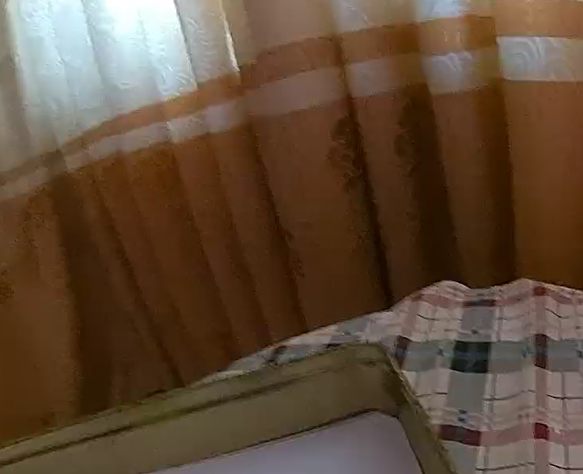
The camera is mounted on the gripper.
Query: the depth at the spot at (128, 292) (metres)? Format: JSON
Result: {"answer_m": 1.064}
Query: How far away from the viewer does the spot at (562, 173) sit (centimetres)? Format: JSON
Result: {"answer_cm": 33.3}
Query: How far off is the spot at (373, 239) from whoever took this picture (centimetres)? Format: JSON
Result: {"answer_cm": 51.4}
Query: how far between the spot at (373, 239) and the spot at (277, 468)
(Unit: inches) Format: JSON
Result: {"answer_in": 13.4}
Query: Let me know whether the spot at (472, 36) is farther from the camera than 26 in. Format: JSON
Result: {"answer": false}
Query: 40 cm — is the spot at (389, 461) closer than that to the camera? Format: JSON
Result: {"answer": true}
